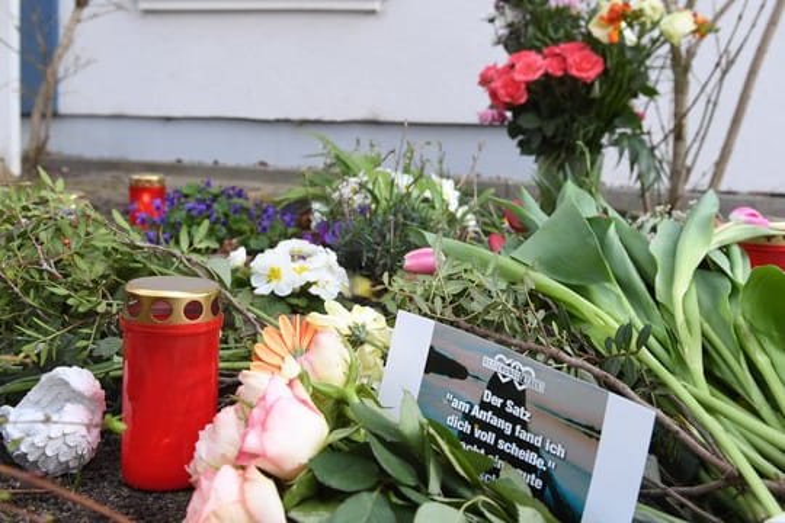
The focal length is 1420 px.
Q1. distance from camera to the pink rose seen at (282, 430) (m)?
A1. Roughly 0.795 meters.

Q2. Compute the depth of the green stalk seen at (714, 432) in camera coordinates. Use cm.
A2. Roughly 83.1 centimeters.

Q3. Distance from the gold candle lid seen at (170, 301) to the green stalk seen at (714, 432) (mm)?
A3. Roughly 354 millimeters.

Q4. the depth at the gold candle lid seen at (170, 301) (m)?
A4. Roughly 0.928 meters.

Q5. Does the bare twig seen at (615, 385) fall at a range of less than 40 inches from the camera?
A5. Yes.

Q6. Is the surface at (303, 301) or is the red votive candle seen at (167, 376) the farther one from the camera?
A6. The surface at (303, 301).

